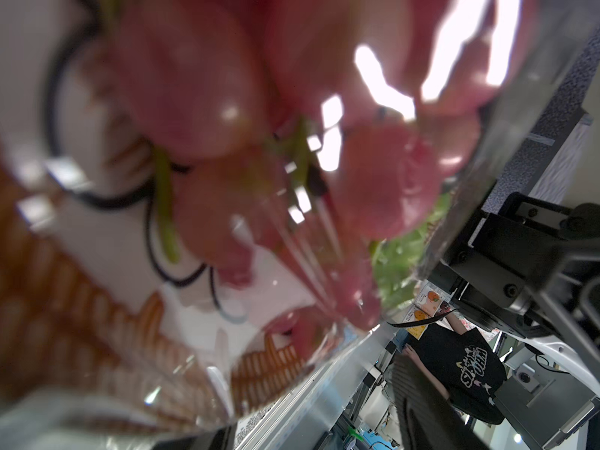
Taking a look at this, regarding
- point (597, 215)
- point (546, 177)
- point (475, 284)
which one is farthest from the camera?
point (546, 177)

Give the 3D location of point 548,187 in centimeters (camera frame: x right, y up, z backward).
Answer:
(50.3, 7.1, -47.9)

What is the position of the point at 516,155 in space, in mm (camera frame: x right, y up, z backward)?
(446, 135, -492)

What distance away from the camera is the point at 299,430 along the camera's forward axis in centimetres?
35.0

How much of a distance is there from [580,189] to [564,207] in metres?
0.01

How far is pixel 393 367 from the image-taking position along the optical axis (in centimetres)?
9.1

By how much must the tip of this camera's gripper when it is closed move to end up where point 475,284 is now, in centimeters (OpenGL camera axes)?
(11.4, 1.2, -7.1)

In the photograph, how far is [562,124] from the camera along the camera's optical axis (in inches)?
16.45

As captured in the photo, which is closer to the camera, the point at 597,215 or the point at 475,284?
the point at 597,215

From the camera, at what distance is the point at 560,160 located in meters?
0.44

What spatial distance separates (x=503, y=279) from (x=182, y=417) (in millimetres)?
181

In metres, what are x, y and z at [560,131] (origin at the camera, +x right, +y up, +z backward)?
(0.470, 0.158, -0.425)

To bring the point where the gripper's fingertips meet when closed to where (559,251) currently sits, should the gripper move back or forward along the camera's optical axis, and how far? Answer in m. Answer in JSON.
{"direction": "back", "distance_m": 0.025}

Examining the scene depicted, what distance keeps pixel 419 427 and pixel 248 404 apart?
4.9 cm

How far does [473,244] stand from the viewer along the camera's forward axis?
179 millimetres

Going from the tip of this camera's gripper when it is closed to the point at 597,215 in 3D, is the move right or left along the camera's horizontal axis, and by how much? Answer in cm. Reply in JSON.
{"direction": "right", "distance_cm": 15.0}

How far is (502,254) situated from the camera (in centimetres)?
16.2

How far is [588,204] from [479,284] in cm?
7.0

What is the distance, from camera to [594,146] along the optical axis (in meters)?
0.12

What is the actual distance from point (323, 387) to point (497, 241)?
0.27 m

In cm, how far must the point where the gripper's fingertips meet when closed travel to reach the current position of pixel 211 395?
4.7

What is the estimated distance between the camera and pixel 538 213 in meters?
0.15

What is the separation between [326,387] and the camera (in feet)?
1.12

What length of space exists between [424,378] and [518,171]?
61.8 cm

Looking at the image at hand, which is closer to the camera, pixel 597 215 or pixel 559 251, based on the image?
pixel 559 251

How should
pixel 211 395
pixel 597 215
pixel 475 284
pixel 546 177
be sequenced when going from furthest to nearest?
1. pixel 546 177
2. pixel 475 284
3. pixel 597 215
4. pixel 211 395
